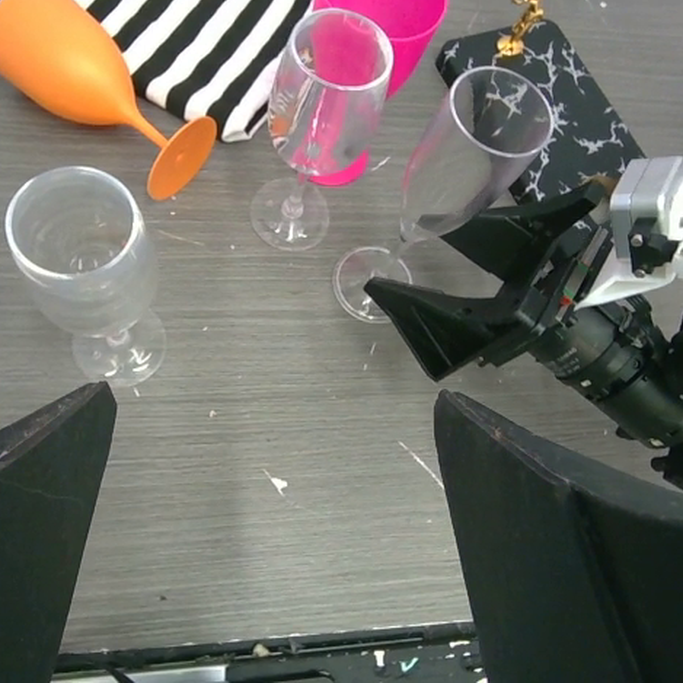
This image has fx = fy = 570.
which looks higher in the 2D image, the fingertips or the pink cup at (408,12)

the pink cup at (408,12)

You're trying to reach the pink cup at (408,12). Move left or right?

right

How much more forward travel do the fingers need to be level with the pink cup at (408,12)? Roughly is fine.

33 centimeters

